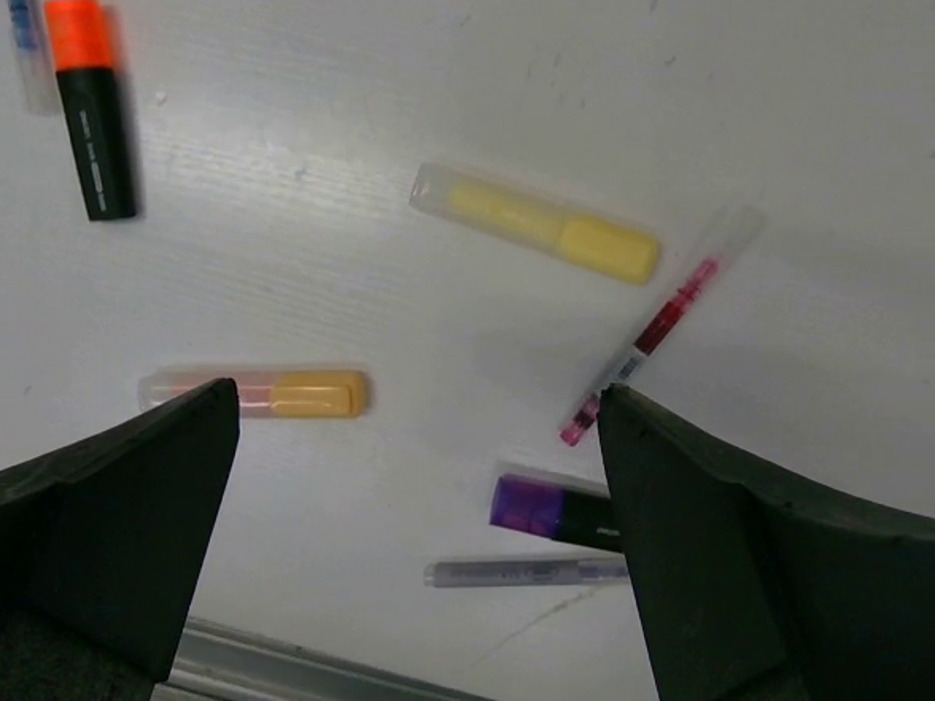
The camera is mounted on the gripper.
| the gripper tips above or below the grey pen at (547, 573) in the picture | above |
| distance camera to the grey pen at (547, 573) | 0.320 m |
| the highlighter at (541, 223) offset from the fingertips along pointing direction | 0.137 m |
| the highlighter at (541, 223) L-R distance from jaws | right 0.052 m |
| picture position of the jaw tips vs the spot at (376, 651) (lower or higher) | higher |
